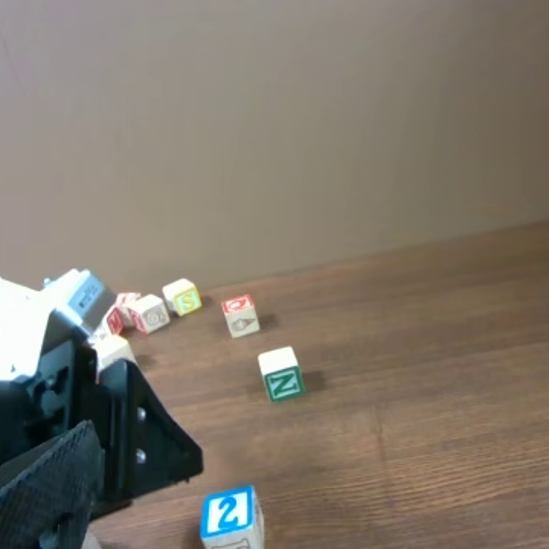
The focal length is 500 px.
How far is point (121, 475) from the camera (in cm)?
20.3
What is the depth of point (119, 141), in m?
0.55
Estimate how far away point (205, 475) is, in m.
0.35
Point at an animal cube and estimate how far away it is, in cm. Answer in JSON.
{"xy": [276, 360], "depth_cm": 40.9}
